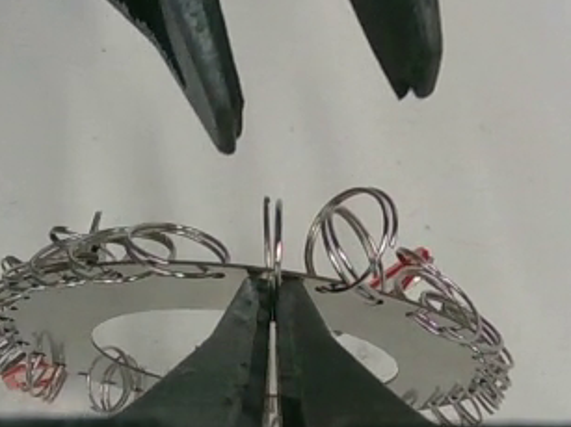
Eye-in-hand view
[request] Does the camera see the spot at pixel (x=320, y=82) from a shorter distance than the spot at pixel (x=211, y=73)?
[reply] Nope
[request] Tell me the distance from the viewpoint to the spot at pixel (x=159, y=188). No need to be exact.
[reply] Somewhere near 14 inches.
[request] How far off is the spot at pixel (x=302, y=251) from whoever took this picture? No need to be exact.
[reply] 14 inches or so.
[request] How far away does the spot at pixel (x=417, y=91) sit from the point where this was shot? No need to be exact.
[reply] The camera is 5 inches from the spot at pixel (x=417, y=91).
[request] Range to the spot at pixel (x=371, y=95)? No need to be exact.
[reply] It's 16 inches away.
[request] Estimate the camera's range to the spot at pixel (x=545, y=223). No need to be exact.
[reply] Somewhere near 16 inches.
[request] How distant is the spot at pixel (x=159, y=188) from the spot at pixel (x=302, y=251)? No need to be exact.
[reply] About 3 inches apart.
[request] Not the pixel distance, the real one: how far is the spot at pixel (x=320, y=82) from the spot at pixel (x=545, y=223)? No need to be exact.
[reply] Roughly 6 inches.
